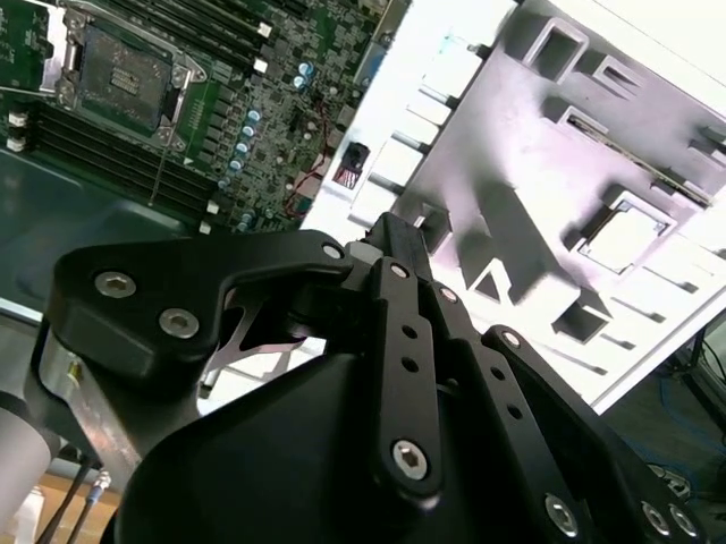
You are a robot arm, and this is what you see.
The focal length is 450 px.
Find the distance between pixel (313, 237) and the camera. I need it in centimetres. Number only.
12.1
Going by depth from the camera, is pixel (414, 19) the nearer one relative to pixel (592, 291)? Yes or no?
yes
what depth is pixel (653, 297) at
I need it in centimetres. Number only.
42.0
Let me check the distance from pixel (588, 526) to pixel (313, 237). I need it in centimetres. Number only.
8.6
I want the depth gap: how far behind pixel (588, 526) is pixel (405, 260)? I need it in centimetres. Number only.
7.3
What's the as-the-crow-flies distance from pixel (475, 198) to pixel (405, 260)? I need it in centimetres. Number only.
24.8
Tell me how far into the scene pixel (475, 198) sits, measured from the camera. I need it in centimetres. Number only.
36.8
